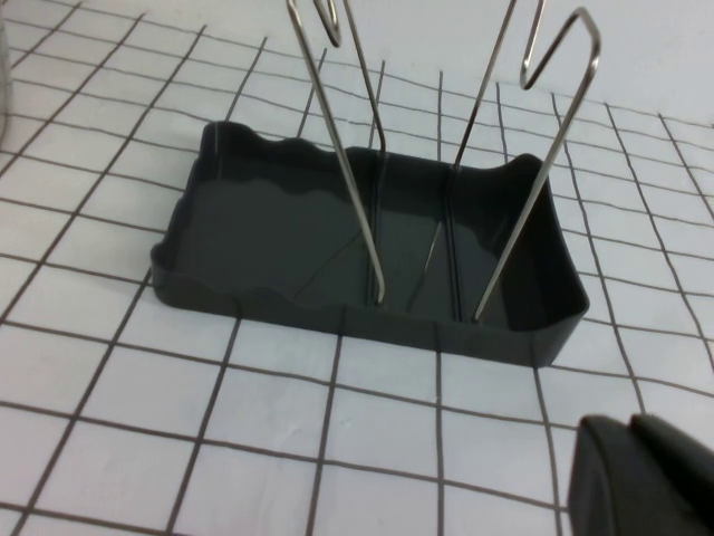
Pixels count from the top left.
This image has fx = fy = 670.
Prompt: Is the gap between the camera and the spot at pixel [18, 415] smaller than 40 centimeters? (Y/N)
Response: Y

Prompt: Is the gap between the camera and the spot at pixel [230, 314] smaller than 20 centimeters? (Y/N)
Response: N

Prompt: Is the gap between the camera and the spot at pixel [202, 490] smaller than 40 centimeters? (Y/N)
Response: Y

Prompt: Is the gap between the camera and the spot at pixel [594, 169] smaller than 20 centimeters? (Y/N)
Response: N

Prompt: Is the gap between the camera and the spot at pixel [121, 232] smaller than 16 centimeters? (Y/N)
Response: N

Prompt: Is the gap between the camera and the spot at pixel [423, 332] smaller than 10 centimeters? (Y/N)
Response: N

